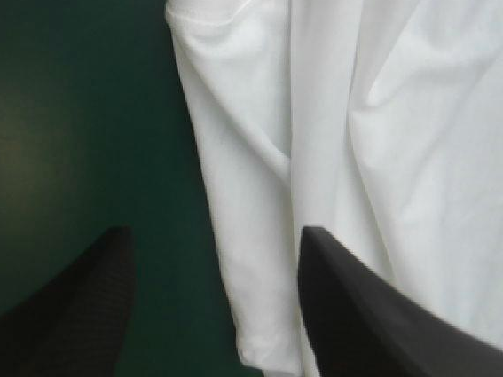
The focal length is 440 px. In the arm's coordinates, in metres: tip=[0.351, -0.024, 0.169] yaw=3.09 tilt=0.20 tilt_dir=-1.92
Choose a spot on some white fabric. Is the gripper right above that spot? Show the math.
White fabric: at (341, 71)
Spot straight below the gripper: (207, 180)
Gap right in the picture ≈ 0.063 m
Gap up in the picture ≈ 0.047 m
Picture right, in the arm's axes = (cos(yaw), sin(yaw)) = (cos(3.09), sin(3.09)) = (-0.999, 0.052)
Picture up, in the arm's axes = (-sin(yaw), cos(yaw)) = (-0.052, -0.999)
Move = gap right × picture right + gap up × picture up = 0.063 × (-0.999, 0.052) + 0.047 × (-0.052, -0.999) = (-0.065, -0.044) m
New position = tip + move = (0.351, -0.024) + (-0.065, -0.044) = (0.286, -0.068) m
Length of the move = √((-0.065)² + (-0.044)²) = 0.078 m
Lined up (within 0.02 m)? 0.078 ≥ 0.02, so no
